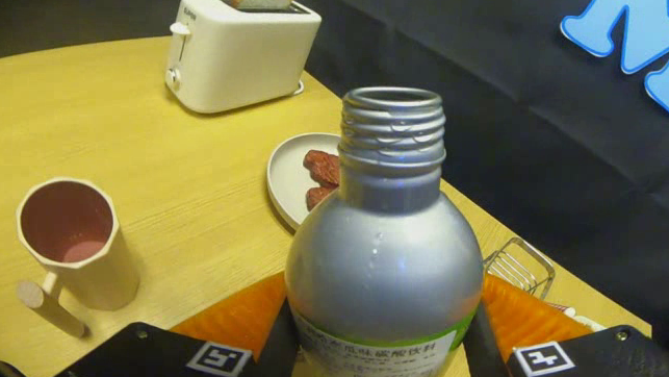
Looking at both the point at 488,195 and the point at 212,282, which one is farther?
the point at 488,195

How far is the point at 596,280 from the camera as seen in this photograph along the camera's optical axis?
559 mm

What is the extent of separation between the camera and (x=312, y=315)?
0.102m

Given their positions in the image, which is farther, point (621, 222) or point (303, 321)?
point (621, 222)

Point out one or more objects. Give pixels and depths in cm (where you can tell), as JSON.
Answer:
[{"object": "small wire rack", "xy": [519, 264]}, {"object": "white toaster", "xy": [237, 50], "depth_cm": 42.5}, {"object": "white plate", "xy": [291, 172], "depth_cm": 44.8}, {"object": "silver bottle", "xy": [385, 260], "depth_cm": 9.0}, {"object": "wooden table", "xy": [129, 112], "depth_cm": 44.0}, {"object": "cream cup", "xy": [78, 244]}]

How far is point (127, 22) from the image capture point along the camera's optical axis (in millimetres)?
705

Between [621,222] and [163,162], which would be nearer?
[163,162]

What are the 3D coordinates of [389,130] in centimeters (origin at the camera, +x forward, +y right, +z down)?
(8.3, 1.4, -1.6)

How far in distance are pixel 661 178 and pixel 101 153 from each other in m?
0.902

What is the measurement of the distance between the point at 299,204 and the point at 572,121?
0.489 m

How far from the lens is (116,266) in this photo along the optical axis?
0.211 meters

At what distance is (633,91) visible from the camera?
39.5 cm

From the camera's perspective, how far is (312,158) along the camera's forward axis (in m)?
0.467

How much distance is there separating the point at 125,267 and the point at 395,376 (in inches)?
8.83

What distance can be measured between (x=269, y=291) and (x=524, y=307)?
0.099 m

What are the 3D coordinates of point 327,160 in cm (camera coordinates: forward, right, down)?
(47.3, -1.0, -4.3)

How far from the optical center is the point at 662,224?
0.437m

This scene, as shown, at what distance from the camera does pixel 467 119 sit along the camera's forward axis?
0.597m
